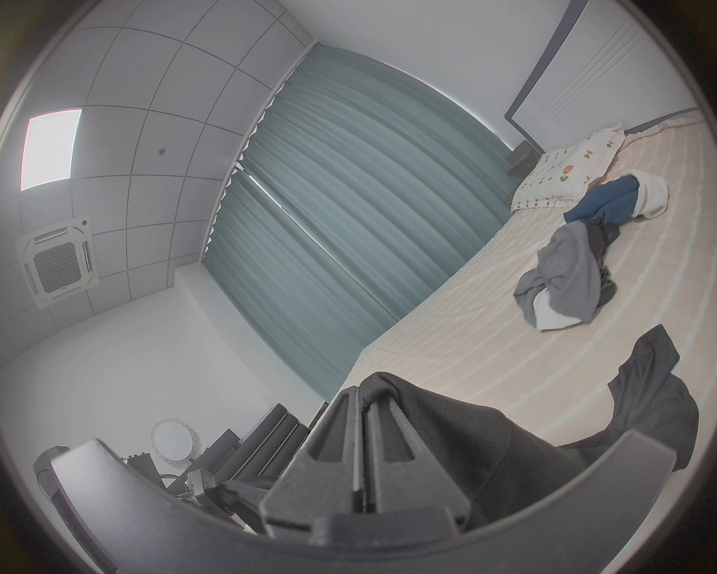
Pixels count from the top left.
[request] So which is further, pixel (278, 151) or pixel (474, 248)?
[reply] Pixel (278, 151)
[request] How far is pixel (474, 248) from pixel (278, 151)?
[reply] Approx. 2.07 m
[request] Would pixel (268, 345) be farther from the viewpoint than pixel (443, 324)? Return a boolean.
[reply] True
[request] What is the direct line distance between pixel (268, 345) and pixel (282, 308)?
[reply] Approx. 0.74 m
[request] Say the depth of pixel (300, 229).
[reply] Approx. 1.83 m
[request] Looking at this photo, what's the depth of pixel (282, 308)?
[reply] Approx. 2.21 m
